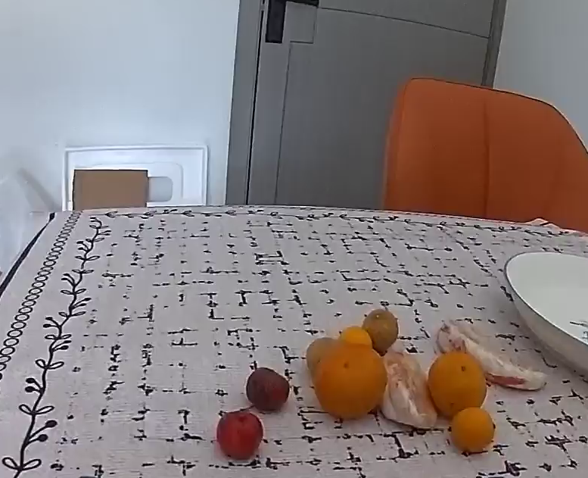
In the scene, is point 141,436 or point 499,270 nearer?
point 141,436

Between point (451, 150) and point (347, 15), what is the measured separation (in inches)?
38.96

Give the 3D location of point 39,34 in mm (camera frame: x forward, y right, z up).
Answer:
(1576, -786, 678)

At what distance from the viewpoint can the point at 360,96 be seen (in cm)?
183.2

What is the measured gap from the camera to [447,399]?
304 mm

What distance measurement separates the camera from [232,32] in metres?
1.69

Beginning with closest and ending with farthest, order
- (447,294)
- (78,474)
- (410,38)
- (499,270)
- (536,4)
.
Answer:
(78,474) < (447,294) < (499,270) < (536,4) < (410,38)

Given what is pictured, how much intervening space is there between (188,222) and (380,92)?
1403 mm

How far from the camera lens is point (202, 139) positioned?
5.892 ft

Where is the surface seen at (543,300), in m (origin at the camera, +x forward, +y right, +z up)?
(0.462, 0.220, -0.047)

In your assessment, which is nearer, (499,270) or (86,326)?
(86,326)

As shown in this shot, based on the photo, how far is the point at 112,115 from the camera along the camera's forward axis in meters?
1.72

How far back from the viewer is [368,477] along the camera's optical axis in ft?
0.86

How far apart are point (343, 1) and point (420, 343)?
156.7 centimetres

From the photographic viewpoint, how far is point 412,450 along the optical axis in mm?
286

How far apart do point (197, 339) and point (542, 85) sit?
62.57 inches

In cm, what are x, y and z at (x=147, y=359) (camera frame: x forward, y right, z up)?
(33.5, -9.1, -7.2)

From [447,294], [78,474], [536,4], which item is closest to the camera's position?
[78,474]

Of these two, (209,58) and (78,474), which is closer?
(78,474)

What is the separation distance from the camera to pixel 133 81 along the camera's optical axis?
1692 mm

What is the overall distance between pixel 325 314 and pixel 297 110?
1.49 metres

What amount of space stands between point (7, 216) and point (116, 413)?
147.4 centimetres

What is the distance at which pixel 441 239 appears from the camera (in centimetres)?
59.0
